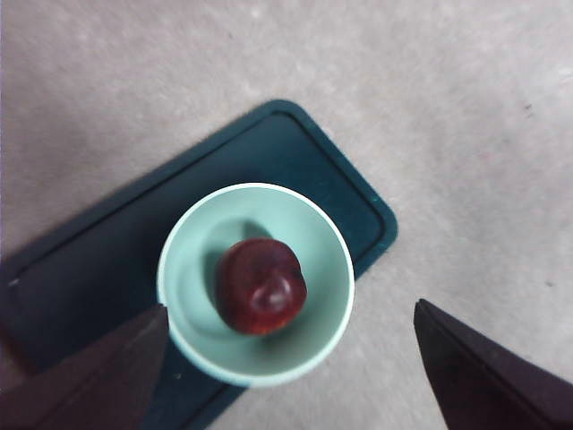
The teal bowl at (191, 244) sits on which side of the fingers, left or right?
left
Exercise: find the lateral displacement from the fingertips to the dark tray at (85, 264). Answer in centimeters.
left: 14.2
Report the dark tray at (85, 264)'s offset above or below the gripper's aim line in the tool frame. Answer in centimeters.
down: 5.7
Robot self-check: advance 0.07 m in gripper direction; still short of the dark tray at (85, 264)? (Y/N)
Y
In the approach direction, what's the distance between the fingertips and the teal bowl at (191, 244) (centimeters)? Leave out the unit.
14.4
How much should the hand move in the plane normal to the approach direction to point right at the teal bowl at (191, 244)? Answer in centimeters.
left: 7.0; down: 4.3
